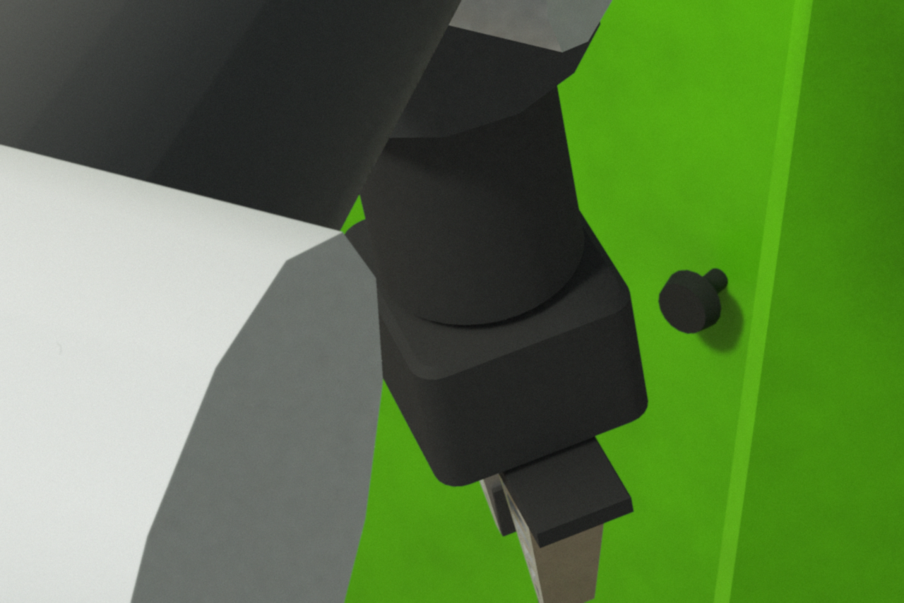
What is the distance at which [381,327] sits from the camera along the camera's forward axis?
2.620 ft

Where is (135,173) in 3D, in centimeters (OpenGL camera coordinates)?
(-4.2, 1.7, -45.5)

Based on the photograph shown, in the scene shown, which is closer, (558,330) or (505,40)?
(505,40)

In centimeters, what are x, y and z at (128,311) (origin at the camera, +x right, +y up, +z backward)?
(-3.7, -0.1, -39.0)

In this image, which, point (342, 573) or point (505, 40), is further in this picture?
point (505, 40)

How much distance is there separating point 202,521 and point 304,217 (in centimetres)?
11.5

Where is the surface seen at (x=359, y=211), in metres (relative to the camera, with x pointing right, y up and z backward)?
(-0.043, 0.042, -1.567)

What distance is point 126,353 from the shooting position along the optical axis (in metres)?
0.385

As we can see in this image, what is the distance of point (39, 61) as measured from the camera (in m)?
0.469

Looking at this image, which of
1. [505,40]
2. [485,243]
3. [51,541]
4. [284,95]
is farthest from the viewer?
[485,243]

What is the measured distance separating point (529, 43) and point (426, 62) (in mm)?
90

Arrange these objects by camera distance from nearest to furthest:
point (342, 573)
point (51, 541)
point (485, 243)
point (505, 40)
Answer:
1. point (51, 541)
2. point (342, 573)
3. point (505, 40)
4. point (485, 243)

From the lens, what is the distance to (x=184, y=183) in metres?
0.464

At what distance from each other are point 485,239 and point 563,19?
3.53 inches

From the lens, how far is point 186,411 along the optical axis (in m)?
0.381

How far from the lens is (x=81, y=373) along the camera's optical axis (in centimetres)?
38.5

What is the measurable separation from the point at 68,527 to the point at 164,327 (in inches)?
1.06

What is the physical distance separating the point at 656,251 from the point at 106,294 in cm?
107.6

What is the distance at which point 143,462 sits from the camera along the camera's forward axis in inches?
14.90

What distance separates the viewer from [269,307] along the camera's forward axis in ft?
1.305

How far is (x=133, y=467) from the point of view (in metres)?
0.378

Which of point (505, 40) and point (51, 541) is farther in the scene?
point (505, 40)

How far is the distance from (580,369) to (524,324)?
0.019 m
